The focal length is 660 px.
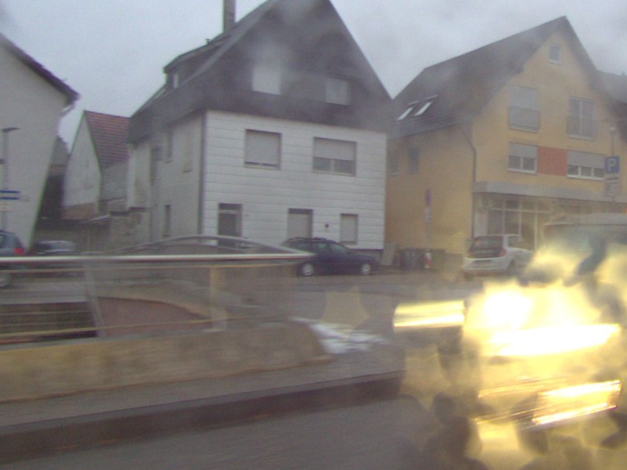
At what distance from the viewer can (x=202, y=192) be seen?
2747cm

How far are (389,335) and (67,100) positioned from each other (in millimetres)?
20306

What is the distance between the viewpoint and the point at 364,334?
758cm

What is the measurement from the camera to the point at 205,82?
2725 cm

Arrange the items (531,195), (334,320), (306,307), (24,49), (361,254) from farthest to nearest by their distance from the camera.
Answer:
(531,195), (361,254), (24,49), (306,307), (334,320)

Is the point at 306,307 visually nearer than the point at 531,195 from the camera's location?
Yes

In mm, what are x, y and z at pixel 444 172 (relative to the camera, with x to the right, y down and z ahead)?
(6737, -3113, 33435)

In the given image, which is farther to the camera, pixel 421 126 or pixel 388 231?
pixel 388 231

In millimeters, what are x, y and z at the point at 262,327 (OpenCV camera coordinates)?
(-448, 820, 6246)

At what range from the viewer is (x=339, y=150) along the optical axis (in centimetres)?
3032

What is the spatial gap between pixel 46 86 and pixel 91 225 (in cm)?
1525

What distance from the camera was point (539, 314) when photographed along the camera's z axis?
457 centimetres

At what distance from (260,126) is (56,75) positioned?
26.8ft

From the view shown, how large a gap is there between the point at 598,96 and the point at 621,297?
34811 mm

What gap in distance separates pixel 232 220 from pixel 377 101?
28.5ft

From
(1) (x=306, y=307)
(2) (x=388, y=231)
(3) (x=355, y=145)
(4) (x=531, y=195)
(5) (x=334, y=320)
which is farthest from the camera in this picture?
(2) (x=388, y=231)

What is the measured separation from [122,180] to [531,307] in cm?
3842

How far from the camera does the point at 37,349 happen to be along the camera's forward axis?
1329 cm

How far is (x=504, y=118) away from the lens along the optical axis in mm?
32435

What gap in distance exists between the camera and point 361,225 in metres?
30.7

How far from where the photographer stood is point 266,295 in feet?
22.3

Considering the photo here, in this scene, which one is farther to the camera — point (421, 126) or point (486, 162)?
point (421, 126)

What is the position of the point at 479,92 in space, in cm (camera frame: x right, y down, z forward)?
(823, -676, 3185)
